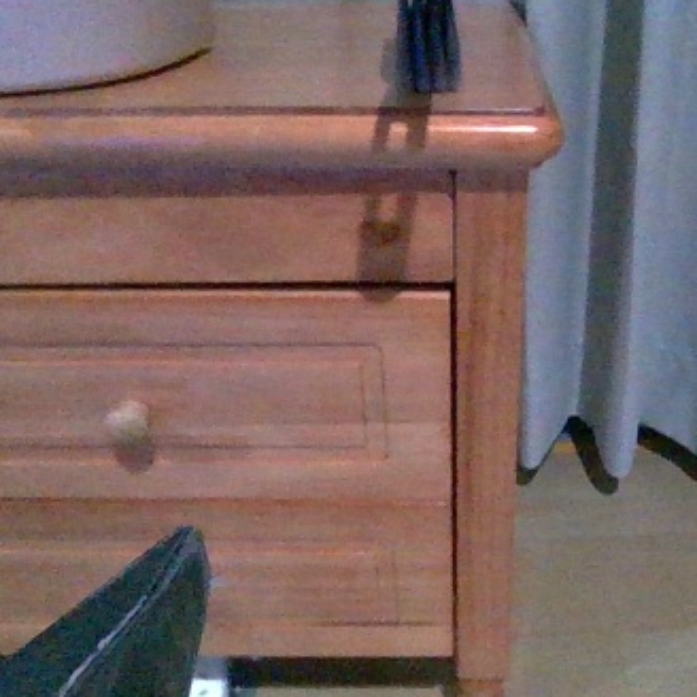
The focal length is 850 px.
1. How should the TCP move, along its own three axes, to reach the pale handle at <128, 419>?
204 mm to the left, 191 mm down, 320 mm forward
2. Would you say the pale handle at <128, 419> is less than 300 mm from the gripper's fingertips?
No
